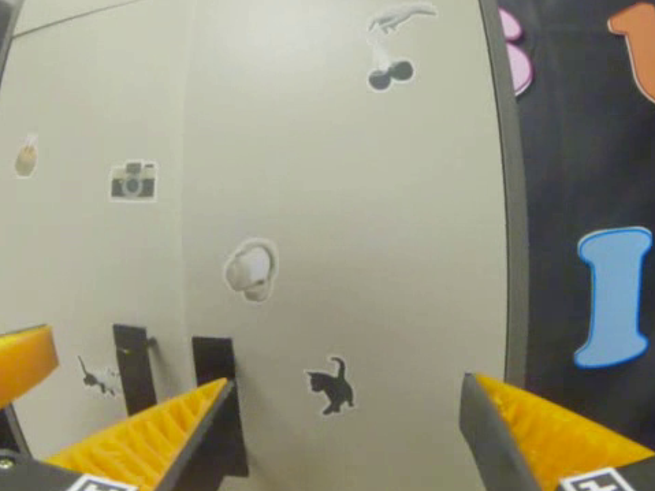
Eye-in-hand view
Between point x=581, y=328 and the cabinet at x=319, y=149, the object deeper in the scene is point x=581, y=328.
Point x=216, y=301 has a depth from the camera of 316 mm.
Looking through the camera, point x=204, y=333 is about 319 mm away.
In camera coordinates, point x=488, y=359 has a depth of 308 mm.
In the real scene, the cabinet at x=319, y=149 and point x=394, y=196 are separated by 67 mm, point to point.
Point x=436, y=345 lies at a distance from point x=204, y=333 of about 173 mm.
